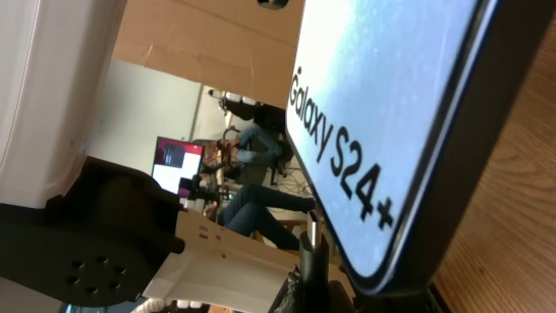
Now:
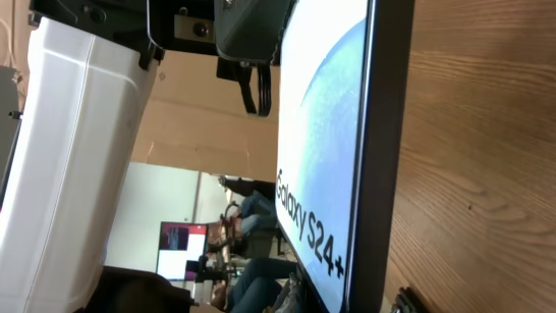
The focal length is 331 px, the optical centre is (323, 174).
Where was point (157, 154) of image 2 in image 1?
[156, 57]
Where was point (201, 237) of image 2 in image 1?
[196, 156]
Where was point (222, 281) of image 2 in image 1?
[214, 202]
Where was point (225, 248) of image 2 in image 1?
[219, 171]
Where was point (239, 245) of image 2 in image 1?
[233, 172]
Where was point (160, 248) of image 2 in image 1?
[155, 162]
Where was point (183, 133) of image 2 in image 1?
[186, 38]
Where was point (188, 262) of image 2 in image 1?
[182, 179]
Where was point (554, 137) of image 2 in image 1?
out of view
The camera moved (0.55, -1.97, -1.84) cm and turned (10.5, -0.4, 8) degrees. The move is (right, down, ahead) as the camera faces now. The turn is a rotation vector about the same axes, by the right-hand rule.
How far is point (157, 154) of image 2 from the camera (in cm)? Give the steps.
Same point in image 1: (156, 57)
Lens distortion: small
Without the rotation = (156, 57) rotated by (-10.5, 0.4, -8) degrees = (156, 145)
Disparity in y = 145 - 154 = -9 px, too small to triangulate
Estimated depth: about 70.6 cm
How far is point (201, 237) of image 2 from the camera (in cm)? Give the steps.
Same point in image 1: (196, 156)
Lens distortion: small
Without the rotation = (196, 156) rotated by (-10.5, 0.4, -8) degrees = (200, 235)
Disparity in y = 235 - 237 = -2 px, too small to triangulate
Estimated depth: about 281.5 cm
